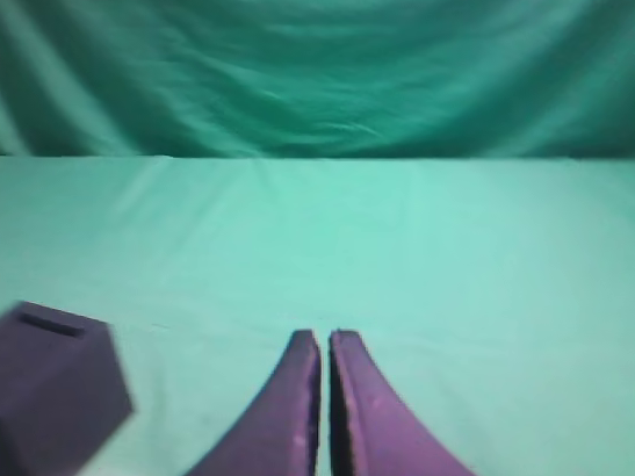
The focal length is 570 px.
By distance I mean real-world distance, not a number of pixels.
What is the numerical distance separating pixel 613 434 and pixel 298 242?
0.318 meters

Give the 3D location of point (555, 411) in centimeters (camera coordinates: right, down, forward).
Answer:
(15.1, 11.0, 37.0)

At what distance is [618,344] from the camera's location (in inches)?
16.29

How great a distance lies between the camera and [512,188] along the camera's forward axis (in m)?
0.621

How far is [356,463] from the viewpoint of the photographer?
0.074 metres

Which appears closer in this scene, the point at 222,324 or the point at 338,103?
the point at 222,324

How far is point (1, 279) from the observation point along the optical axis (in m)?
0.577

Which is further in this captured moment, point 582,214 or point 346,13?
point 346,13

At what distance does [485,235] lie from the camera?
549 mm

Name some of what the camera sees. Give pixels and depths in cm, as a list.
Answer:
- box [37, 394]: 33.1 cm

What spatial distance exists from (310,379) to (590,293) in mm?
432

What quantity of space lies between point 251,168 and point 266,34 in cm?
16.8

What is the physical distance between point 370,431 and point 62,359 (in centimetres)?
31.2

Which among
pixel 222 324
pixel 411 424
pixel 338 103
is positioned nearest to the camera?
pixel 411 424

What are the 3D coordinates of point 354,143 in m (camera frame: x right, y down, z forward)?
(0.048, -0.121, 0.722)

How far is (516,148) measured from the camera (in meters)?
0.681

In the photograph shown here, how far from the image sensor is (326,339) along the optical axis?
0.110 m

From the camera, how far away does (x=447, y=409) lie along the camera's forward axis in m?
0.380
